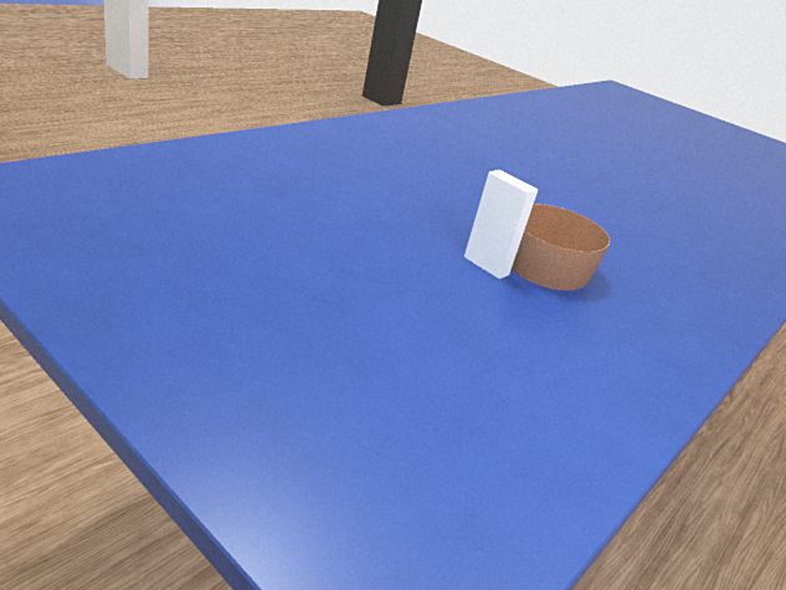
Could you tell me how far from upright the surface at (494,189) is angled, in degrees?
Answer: 0
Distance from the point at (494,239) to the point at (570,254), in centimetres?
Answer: 9.5
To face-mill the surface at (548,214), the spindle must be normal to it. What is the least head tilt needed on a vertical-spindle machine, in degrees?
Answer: 87
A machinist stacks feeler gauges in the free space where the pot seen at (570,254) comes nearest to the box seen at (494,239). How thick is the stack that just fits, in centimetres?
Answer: 0.8
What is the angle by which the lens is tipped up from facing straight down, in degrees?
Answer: 58
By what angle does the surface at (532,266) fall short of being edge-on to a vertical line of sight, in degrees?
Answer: 8
